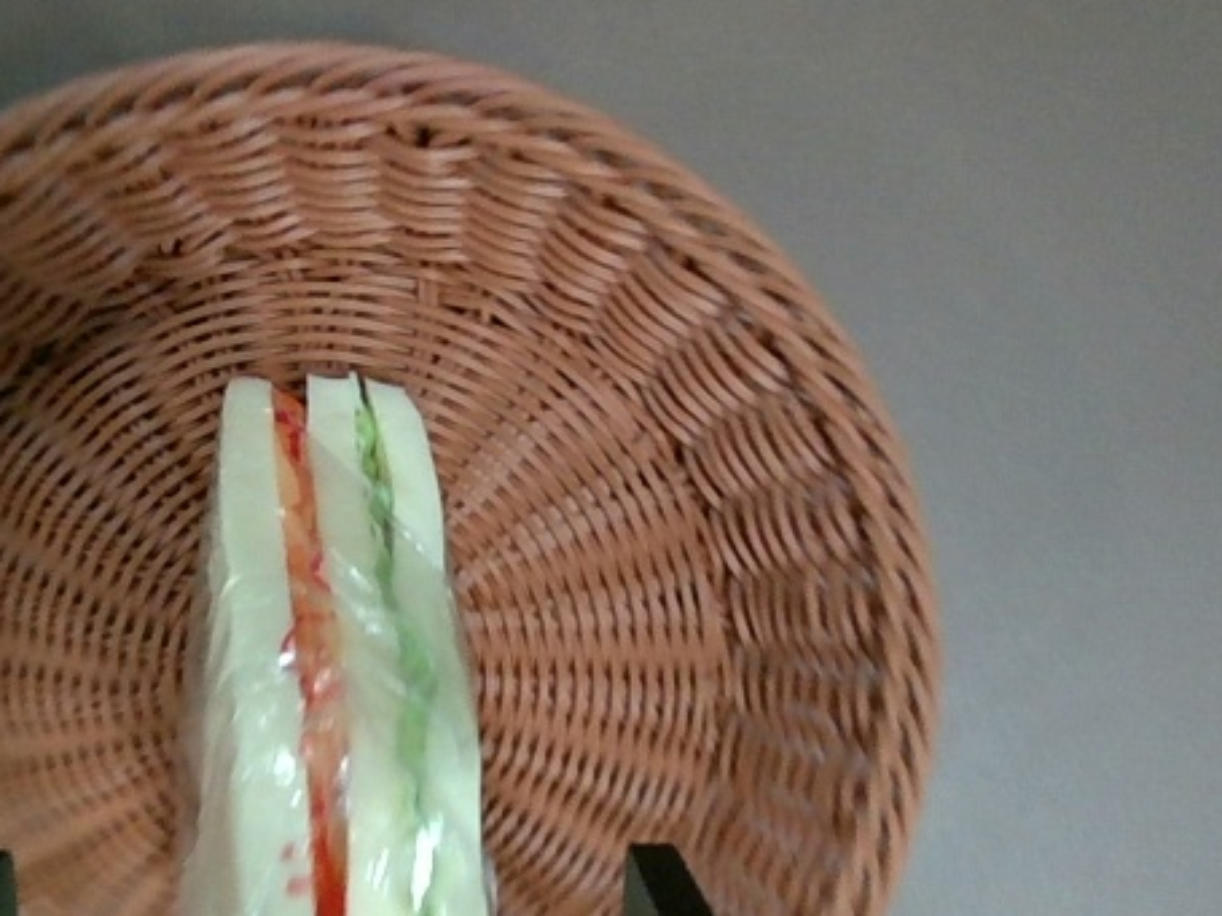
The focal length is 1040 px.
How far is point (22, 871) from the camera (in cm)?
27.1
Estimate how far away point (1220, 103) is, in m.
0.293
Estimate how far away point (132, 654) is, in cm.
27.9
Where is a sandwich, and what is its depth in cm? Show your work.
Pixel: (337, 866)
Edges: (201, 710), (472, 700)
Span in pixels = √((472 − 201)² + (710 − 700)²) = 271 px
True span ≈ 6.2 cm
Distance = focal length × true span ÷ span in pixels = 1040 × 6.2 ÷ 271 = 23.8 cm
